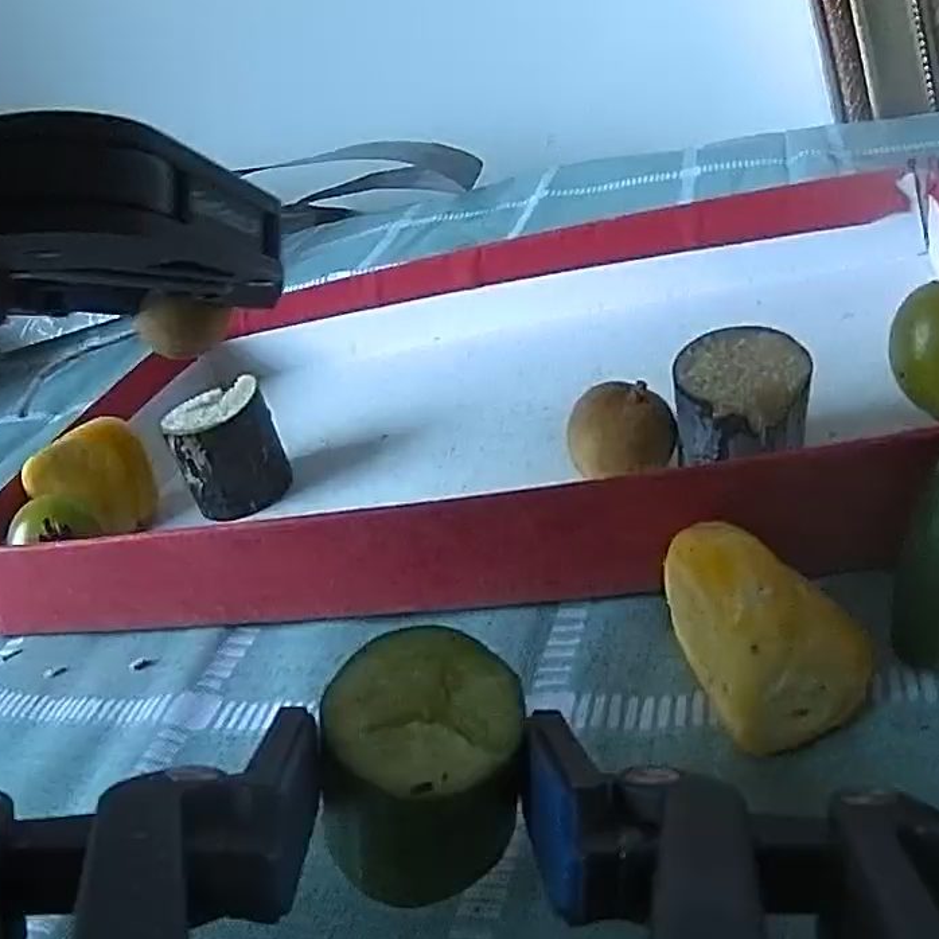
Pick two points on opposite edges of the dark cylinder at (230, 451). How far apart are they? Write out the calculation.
Actual size ≈ 3.4 cm
Edge pixels: (179, 473), (277, 432)
Apparent size = √((277 - 179)² + (473 - 432)²) = 106 px
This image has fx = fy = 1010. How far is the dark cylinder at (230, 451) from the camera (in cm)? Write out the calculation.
Depth = focal length × actual size / apparent size = 1010 × 3.4 / 106 = 32.4 cm
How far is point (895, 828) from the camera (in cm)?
7.8
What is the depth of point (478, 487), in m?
0.29
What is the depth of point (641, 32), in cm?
70.0
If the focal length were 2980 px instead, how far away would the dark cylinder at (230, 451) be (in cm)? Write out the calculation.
Depth = focal length × actual size / apparent size = 2980 × 3.4 / 106 = 95.6 cm
